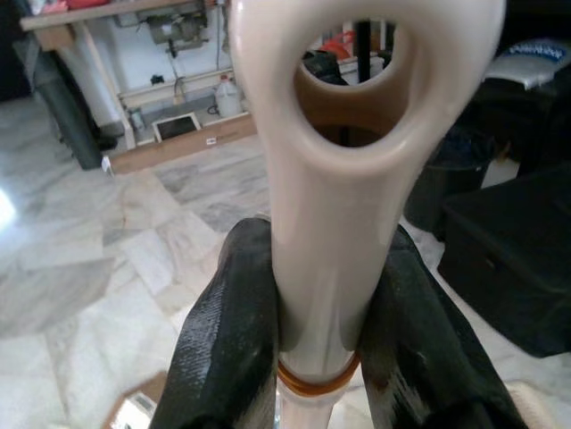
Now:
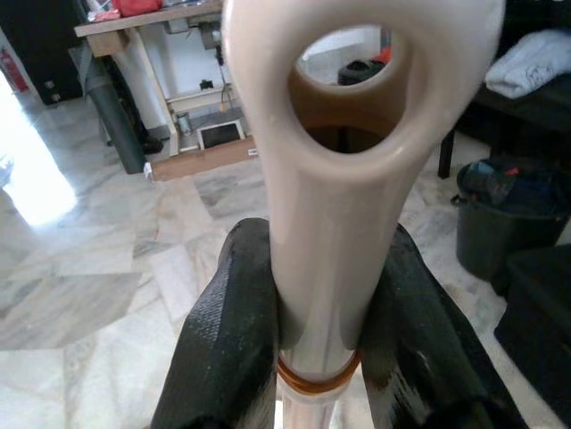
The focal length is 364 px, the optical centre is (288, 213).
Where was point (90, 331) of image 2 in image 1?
[70, 313]
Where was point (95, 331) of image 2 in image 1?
[75, 312]
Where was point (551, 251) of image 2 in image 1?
[478, 193]
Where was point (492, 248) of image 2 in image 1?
[430, 199]
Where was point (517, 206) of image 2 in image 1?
[447, 161]
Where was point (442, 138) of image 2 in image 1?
on the gripper
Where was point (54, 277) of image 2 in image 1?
[21, 271]
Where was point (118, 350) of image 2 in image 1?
[102, 326]
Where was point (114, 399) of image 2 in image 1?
[106, 367]
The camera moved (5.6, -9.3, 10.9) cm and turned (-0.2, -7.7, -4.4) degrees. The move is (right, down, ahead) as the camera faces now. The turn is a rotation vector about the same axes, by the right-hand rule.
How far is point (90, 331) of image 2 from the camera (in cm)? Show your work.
Same point in image 1: (70, 313)
Lens distortion: small
With the camera's turn undone = (70, 313) rotated by (0.2, 7.7, 4.4) degrees = (126, 291)
Disparity in y = 291 − 331 = -40 px
Pixels from centre = 291 − 213 = 78 px
Depth = (focal length × move down − pixels from centre × move ahead) ÷ disparity = (364 × (-9.3) − 78 × 10.9) ÷ (-40) = (-3385.2 − 850.2) ÷ (-40) = -4235.4 ÷ (-40) = 105.9 cm
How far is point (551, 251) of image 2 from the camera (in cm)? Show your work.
Same point in image 1: (478, 193)
Lens distortion: small
With the camera's turn undone = (478, 193) rotated by (0.2, 7.7, 4.4) degrees = (547, 208)
Disparity in y = 208 − 251 = -43 px
Pixels from centre = 208 − 213 = -5 px
Depth = (focal length × move down − pixels from centre × move ahead) ÷ disparity = (364 × (-9.3) − (-5) × 10.9) ÷ (-43) = (-3385.2 − (-54.5)) ÷ (-43) = -3330.7 ÷ (-43) = 77.5 cm
